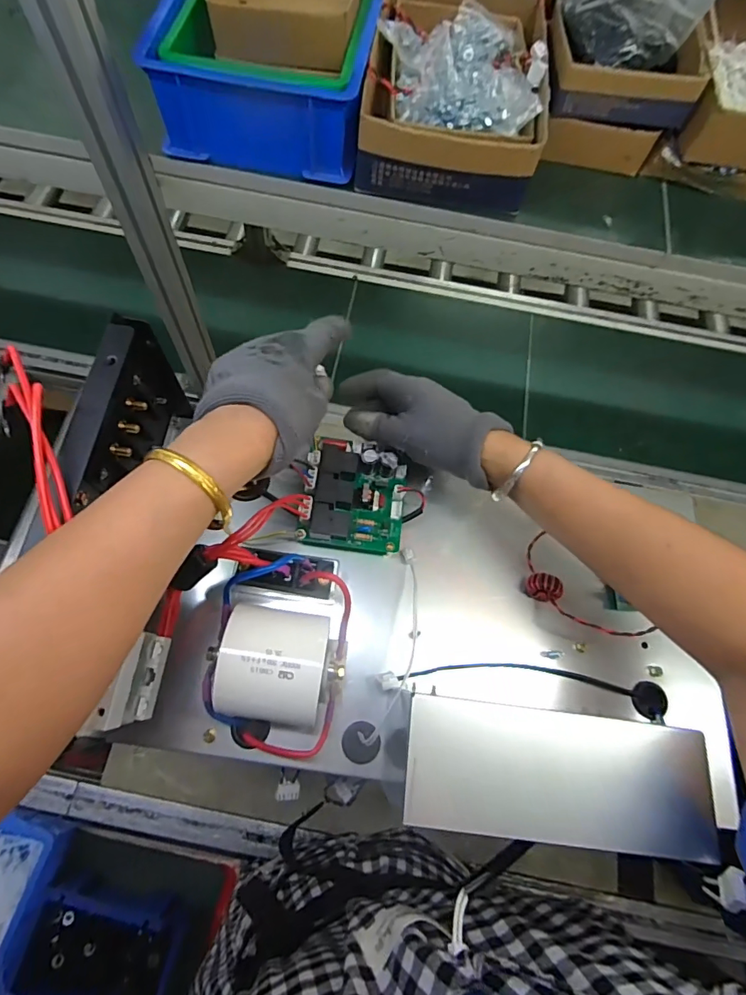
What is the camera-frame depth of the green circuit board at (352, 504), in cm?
41.5
